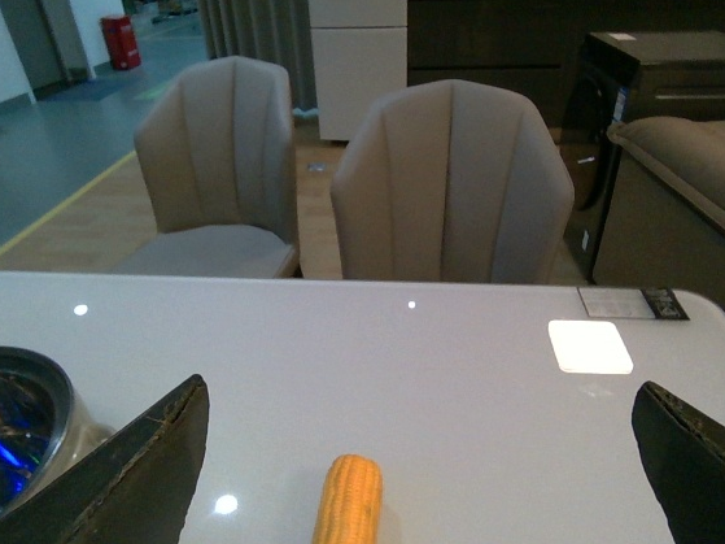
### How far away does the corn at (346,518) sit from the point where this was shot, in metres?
About 0.393 metres

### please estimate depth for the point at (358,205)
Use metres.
About 1.012 metres

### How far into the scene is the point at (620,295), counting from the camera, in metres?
About 0.745 metres

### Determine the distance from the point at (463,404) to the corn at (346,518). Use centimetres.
About 22.7 centimetres

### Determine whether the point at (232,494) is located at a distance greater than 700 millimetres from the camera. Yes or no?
No

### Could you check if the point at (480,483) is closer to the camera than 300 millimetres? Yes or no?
No

